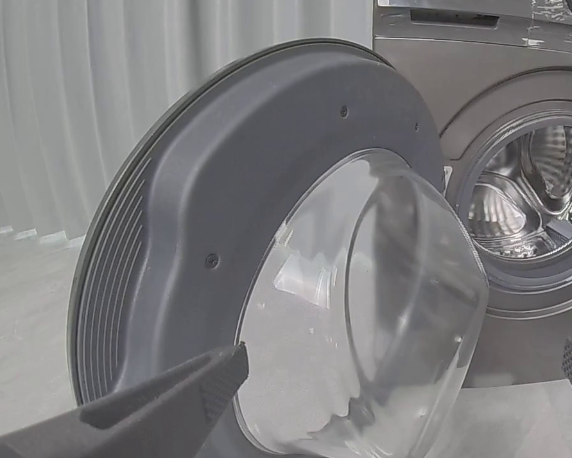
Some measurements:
Input: Can you tell how far the surface at [346, 136] is from the camera? A rough figure will do.
Output: 23 cm
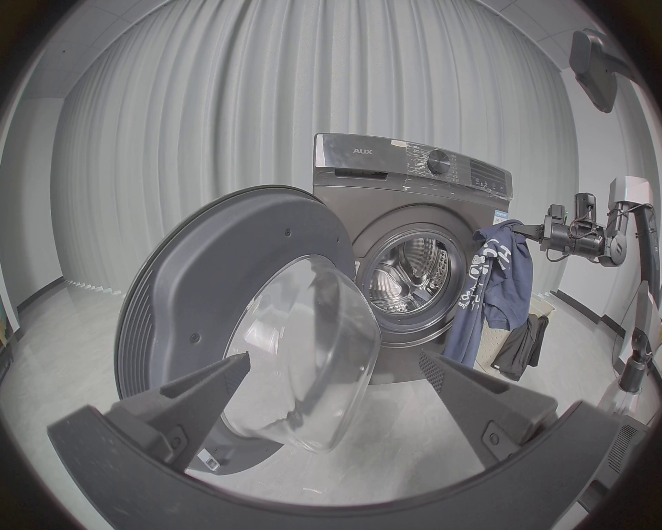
Input: Can you tell how far the surface at [250, 136] is from the camera? A rough figure will do.
Output: 74 cm
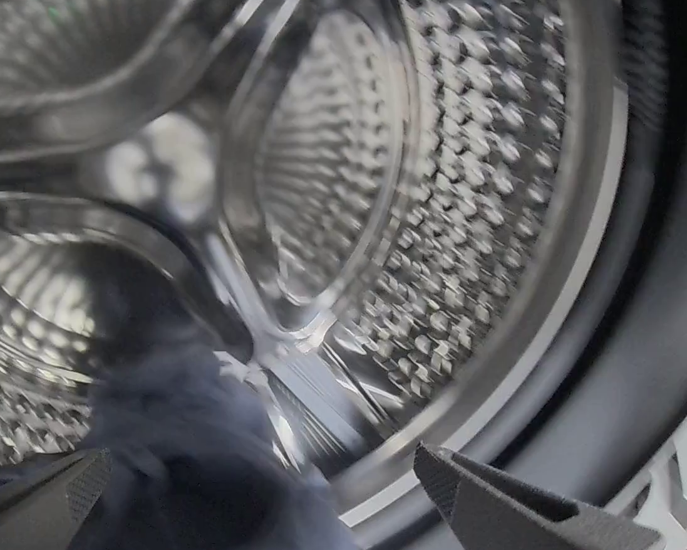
Input: Can you tell how far the surface at [304, 244] is from the camera? A rough figure will do.
Output: 34 cm
